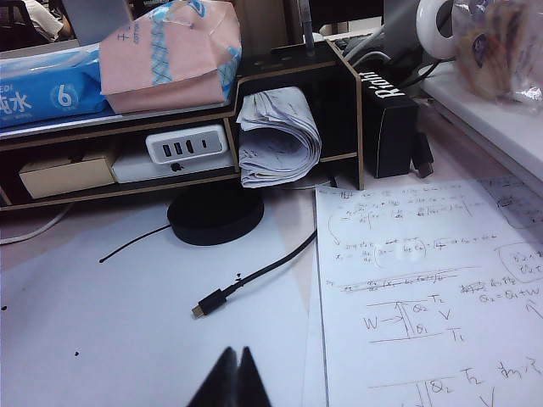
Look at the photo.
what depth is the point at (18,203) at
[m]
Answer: Depth: 0.404 meters.
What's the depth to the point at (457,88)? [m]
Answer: The depth is 0.469 meters.
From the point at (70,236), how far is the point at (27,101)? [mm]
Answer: Around 143 millimeters.
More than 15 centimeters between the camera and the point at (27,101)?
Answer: yes
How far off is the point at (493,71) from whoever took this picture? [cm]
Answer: It's roughly 39.7 centimeters from the lens.
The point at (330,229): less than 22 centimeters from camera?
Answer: no
